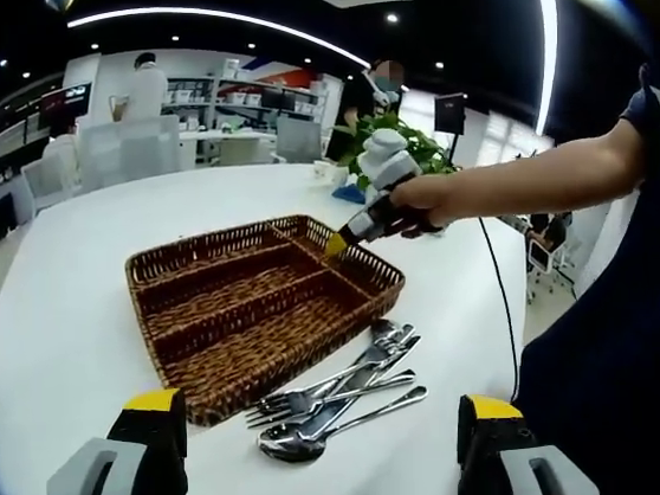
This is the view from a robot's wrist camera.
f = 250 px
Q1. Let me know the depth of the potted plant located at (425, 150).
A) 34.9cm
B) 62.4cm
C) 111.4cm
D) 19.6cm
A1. B) 62.4cm

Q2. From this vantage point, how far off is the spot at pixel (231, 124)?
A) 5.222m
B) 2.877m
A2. B) 2.877m

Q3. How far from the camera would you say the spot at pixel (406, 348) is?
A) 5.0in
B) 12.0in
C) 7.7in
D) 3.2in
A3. B) 12.0in

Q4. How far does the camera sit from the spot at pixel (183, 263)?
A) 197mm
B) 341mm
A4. B) 341mm

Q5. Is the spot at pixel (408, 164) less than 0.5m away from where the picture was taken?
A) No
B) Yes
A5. B) Yes

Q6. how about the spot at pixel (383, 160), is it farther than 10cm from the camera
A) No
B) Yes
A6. B) Yes

